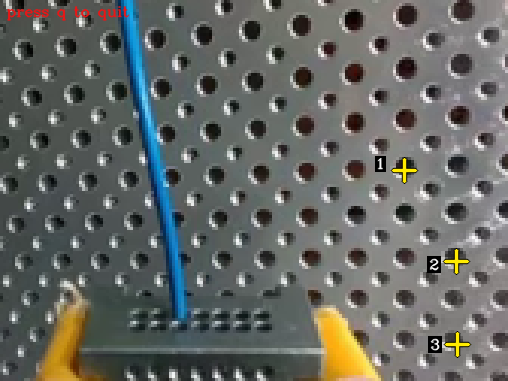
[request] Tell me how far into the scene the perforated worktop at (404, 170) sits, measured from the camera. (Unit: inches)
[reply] 11.6 in.
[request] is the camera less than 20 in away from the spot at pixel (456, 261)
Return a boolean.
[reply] True
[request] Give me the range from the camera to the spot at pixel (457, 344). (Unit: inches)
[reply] 12.3 in.
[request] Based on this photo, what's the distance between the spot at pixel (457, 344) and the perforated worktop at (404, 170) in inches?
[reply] 3.3 in.
